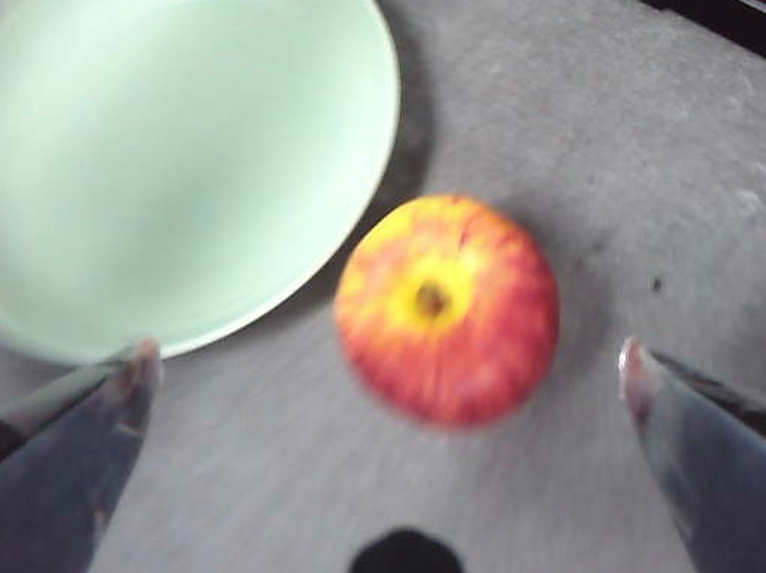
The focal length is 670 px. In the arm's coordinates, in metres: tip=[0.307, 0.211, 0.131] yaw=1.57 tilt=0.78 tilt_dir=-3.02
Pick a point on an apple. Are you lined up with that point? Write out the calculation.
Apple: at (445, 309)
Where the gripper would land if lowered vertically: (418, 404)
Offset right in the picture ≈ 0.009 m
Offset up in the picture ≈ 0.026 m
Picture right, in the arm's axes = (cos(yaw), sin(yaw)) = (cos(1.57), sin(1.57)) = (0.001, 1.000)
Picture up, in the arm's axes = (-sin(yaw), cos(yaw)) = (-1.000, 0.001)
Move = offset right · picture right + offset up · picture up = 0.009 · (0.001, 1.000) + 0.026 · (-1.000, 0.001) = (-0.026, 0.009) m
Target = tip + move = (0.307, 0.211) + (-0.026, 0.009) = (0.281, 0.220) m
Distance to move = √((-0.026)² + 0.009²) = 0.028 m
Lined up (within 0.02 m)? 0.028 ≥ 0.02, so no
